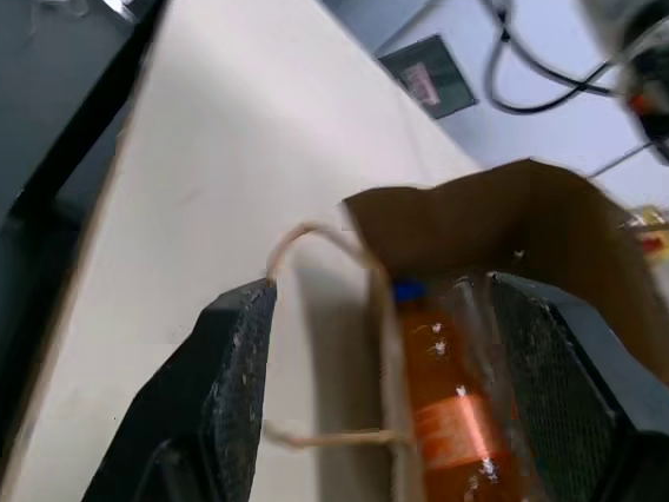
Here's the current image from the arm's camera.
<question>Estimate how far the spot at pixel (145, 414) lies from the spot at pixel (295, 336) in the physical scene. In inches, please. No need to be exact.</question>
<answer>approx 7 inches</answer>
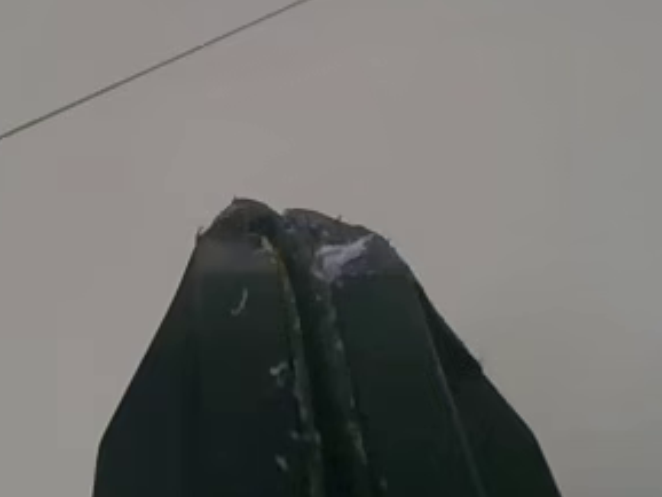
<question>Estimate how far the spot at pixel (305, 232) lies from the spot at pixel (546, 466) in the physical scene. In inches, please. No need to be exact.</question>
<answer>approx 1 inch</answer>
